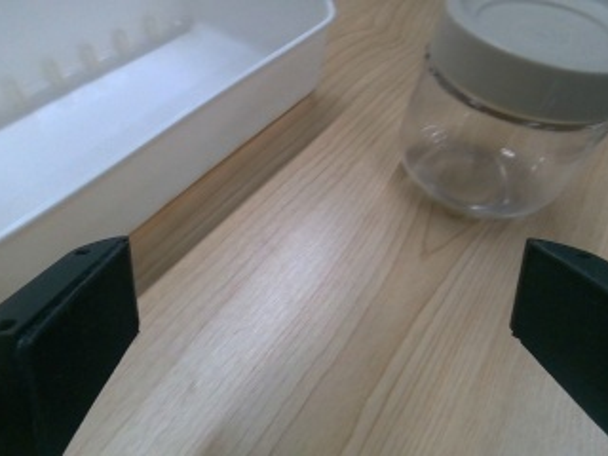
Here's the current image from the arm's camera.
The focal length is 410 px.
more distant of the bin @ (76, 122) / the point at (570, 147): the bin @ (76, 122)
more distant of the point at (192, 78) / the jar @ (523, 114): the point at (192, 78)
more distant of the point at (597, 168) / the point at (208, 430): the point at (597, 168)
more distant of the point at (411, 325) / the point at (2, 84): the point at (2, 84)
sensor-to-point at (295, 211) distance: 20.2 centimeters
